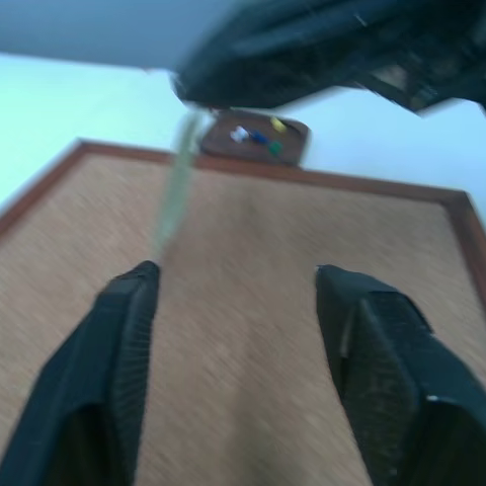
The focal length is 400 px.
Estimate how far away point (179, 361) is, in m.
0.171
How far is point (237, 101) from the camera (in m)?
0.113
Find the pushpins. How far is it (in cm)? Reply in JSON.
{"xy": [258, 137], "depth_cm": 34.2}
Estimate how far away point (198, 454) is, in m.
0.142
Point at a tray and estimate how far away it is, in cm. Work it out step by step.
Position in the image: (213, 140)
Edges: (208, 130), (305, 144)
Apparent size = sqrt((305 - 208)^2 + (144 - 130)^2) = 98 px
Actual size: about 8.5 cm
Depth = focal length * actual size / apparent size = 400 * 8.5 / 98 = 34.7 cm
